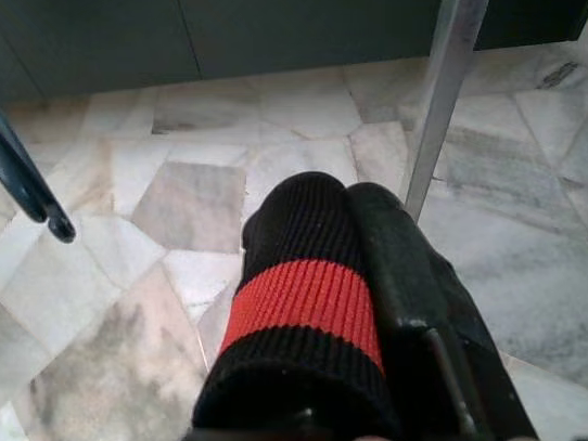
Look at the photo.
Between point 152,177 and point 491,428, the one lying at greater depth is point 152,177.
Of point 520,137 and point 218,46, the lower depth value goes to point 218,46.
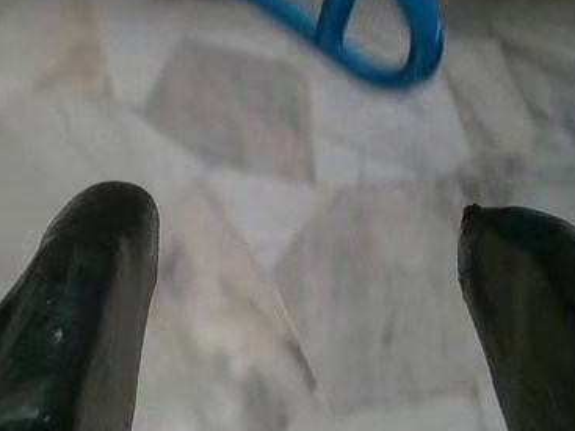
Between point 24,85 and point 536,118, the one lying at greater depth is point 536,118.
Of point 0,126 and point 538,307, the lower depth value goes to point 538,307.
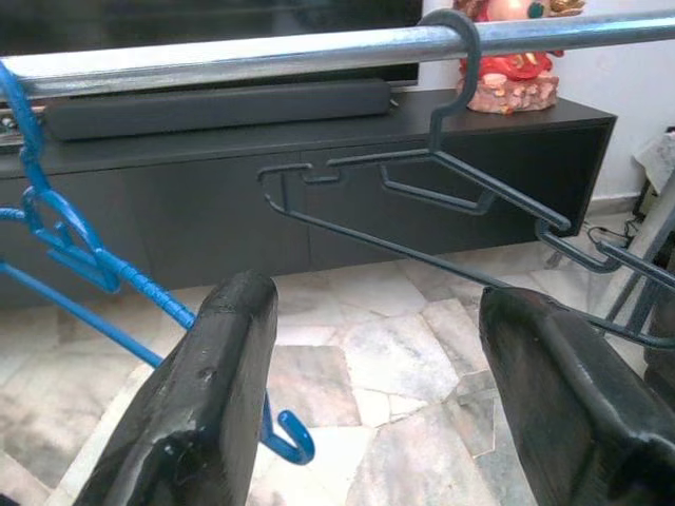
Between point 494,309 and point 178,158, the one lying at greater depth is point 178,158.
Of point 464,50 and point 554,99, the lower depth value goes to point 464,50.
